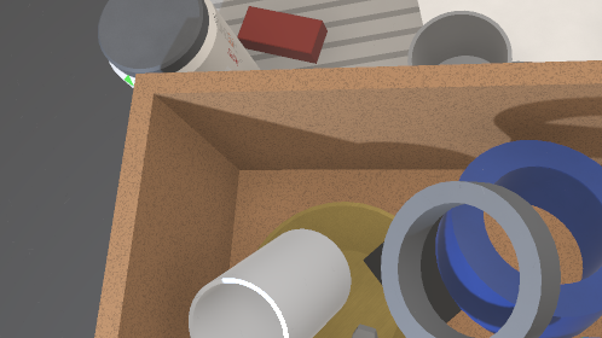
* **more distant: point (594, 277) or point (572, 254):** Point (572, 254).
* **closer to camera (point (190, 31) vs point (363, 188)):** Point (190, 31).
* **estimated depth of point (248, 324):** 21 inches.
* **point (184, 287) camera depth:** 21 inches.
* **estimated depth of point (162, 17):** 20 inches.
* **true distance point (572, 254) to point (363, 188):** 6 inches.
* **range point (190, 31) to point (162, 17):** 1 inch.
